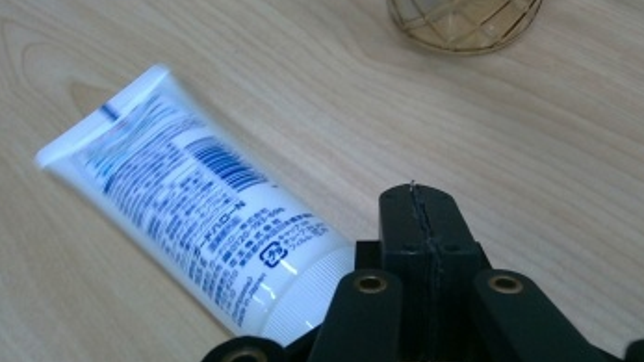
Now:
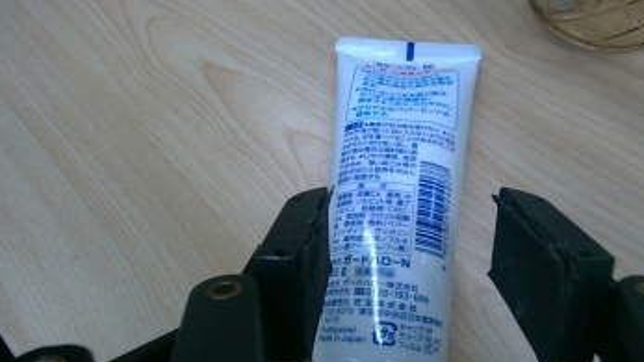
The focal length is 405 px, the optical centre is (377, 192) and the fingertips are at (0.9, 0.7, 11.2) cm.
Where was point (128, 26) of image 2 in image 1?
[5, 52]
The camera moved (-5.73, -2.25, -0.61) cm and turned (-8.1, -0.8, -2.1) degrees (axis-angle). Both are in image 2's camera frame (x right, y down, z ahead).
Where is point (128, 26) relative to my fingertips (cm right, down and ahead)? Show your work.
Match in image 1: (5, 52)
Lens distortion: small
Without the rotation = (5, 52) rotated by (8.1, 0.8, 2.1) degrees = (-1, -28)
Shift in x = -1 - 128 = -129 px
Pixels from centre = -1 - 377 = -378 px
Depth = (focal length * move right - pixels from centre * move ahead) / shift = (405 * (-5.73) - (-378) * (-0.61)) / (-129) = (-2320.65 - 230.58) / (-129) = -2551.23 / (-129) = 19.8 cm
Right of the camera: about -12.3 cm
Down from the camera: about -8.2 cm
From the fingertips = (right, down, depth) - fingertips = (-12.3, -8.2, 19.8) - (0.9, 0.7, 11.2) = (-13.2, -8.9, 8.6) cm
If I closed now, would that point be between the fingertips? no
